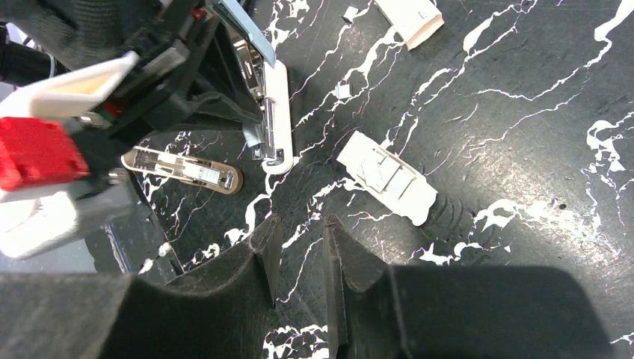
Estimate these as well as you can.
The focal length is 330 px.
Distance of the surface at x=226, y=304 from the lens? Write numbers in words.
Sixty-one millimetres.
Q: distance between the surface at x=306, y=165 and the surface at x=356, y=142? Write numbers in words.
Fifty-three millimetres.
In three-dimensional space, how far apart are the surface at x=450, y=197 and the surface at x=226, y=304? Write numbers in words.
One hundred ninety-eight millimetres.
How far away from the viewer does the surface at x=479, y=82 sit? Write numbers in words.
Two hundred twenty-three millimetres.
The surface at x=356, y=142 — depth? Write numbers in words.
Two hundred fifty-two millimetres.
